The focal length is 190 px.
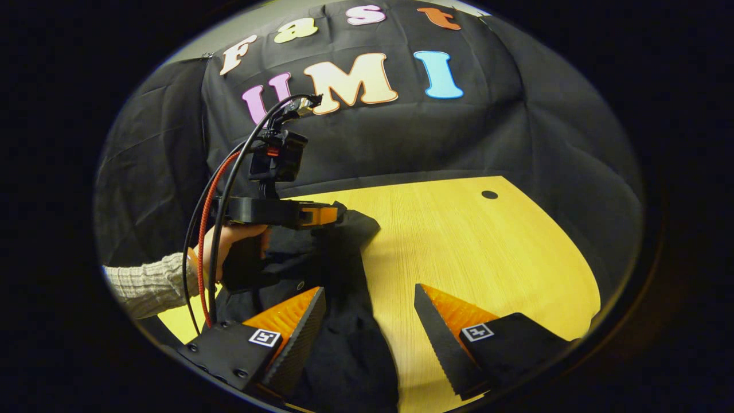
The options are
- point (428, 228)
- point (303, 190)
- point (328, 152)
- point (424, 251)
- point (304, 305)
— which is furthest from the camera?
point (303, 190)

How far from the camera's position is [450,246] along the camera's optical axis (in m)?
0.335

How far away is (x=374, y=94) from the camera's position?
1.811ft

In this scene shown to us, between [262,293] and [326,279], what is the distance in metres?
0.132

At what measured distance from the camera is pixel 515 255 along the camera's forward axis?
0.272m

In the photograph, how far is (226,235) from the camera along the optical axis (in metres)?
0.151

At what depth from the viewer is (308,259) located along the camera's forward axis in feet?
1.134

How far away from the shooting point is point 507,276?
0.242 metres

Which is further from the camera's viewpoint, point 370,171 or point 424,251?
point 370,171

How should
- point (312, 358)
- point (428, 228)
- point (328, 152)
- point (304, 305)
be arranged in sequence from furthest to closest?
point (328, 152), point (428, 228), point (312, 358), point (304, 305)

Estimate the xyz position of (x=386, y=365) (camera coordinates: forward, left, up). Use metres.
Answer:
(0.166, -0.028, -0.196)

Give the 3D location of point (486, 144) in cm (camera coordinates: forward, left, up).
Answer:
(62.1, -52.8, 38.8)

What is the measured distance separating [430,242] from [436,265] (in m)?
0.068

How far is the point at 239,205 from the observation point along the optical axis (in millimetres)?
133

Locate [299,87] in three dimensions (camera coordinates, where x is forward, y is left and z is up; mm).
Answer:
(542, 260, 632)

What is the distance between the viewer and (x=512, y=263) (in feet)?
0.853

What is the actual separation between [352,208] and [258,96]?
2.471ft

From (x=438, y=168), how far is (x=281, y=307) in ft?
2.602

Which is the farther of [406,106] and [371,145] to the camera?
[371,145]

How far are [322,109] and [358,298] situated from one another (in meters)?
0.738

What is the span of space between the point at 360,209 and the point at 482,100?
719mm

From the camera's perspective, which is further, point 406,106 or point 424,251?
point 406,106

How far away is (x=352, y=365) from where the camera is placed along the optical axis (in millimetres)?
170
